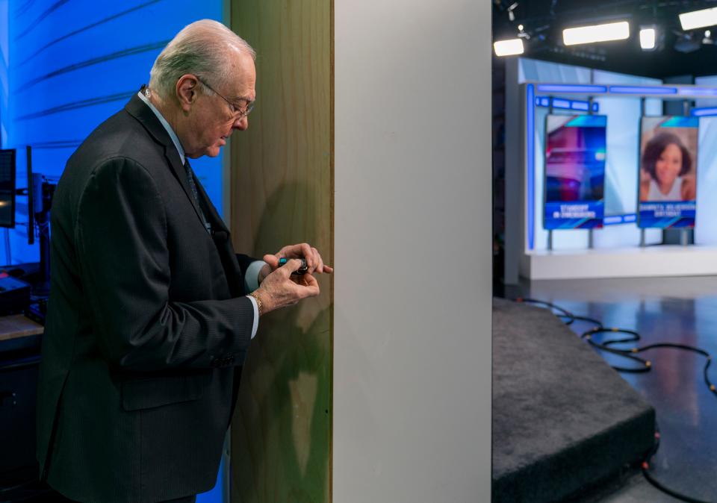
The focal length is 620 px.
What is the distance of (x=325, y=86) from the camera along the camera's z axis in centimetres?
147

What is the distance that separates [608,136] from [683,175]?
1185 millimetres

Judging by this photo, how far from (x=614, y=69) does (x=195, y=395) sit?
1080 cm

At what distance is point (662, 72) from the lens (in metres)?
10.9

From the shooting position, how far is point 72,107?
9.75 ft

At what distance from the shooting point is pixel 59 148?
3.22 m

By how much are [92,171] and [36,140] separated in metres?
2.95

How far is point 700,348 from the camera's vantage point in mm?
4949

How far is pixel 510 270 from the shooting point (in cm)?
797

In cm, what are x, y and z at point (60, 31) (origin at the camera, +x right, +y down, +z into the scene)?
(-148, -109, 306)

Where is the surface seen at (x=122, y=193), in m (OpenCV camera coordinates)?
(-0.43, -0.10, 1.11)

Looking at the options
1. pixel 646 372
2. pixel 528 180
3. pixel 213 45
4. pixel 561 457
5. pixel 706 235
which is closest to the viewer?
pixel 213 45

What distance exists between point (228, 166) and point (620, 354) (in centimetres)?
386

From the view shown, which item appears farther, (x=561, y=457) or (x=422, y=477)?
(x=561, y=457)

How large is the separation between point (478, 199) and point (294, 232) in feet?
1.85

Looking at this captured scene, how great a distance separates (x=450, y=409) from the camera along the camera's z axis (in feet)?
5.87

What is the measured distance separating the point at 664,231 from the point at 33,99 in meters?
9.17

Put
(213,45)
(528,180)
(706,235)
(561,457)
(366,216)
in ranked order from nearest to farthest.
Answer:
(213,45) → (366,216) → (561,457) → (528,180) → (706,235)

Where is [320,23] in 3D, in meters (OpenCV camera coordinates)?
(-0.09, -0.54, 1.46)

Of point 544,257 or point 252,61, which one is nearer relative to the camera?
point 252,61

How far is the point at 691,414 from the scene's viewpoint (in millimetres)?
3594

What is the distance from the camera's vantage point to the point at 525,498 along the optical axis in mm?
2451

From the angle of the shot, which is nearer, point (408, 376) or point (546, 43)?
point (408, 376)
